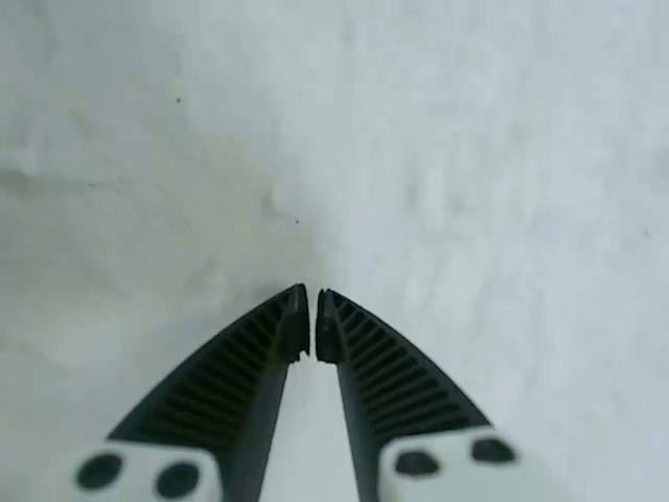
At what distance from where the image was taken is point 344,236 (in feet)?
0.411

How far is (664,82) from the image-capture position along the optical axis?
0.120 meters

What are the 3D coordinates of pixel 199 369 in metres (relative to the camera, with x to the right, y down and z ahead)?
(-0.026, 0.026, 0.097)

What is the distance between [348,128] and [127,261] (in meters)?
0.067

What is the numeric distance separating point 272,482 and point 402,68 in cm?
12.1

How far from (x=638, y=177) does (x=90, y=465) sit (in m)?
0.140

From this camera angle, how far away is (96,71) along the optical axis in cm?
11.4

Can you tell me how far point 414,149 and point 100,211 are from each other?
0.082 meters

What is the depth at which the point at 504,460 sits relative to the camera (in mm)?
77

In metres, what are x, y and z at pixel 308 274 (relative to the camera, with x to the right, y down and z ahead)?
(-0.005, 0.008, 0.127)

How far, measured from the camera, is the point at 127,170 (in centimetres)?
11.9

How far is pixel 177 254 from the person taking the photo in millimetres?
124

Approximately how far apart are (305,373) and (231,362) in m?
0.038

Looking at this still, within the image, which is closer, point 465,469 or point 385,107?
point 465,469

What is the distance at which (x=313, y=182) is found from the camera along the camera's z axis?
0.400 ft

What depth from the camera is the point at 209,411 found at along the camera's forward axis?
0.291 feet

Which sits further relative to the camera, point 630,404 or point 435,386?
point 630,404

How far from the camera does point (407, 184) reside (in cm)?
12.3

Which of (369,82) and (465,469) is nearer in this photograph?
(465,469)

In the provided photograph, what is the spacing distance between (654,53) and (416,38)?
0.200ft

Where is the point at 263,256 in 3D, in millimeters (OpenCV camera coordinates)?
(-17, 3, 125)
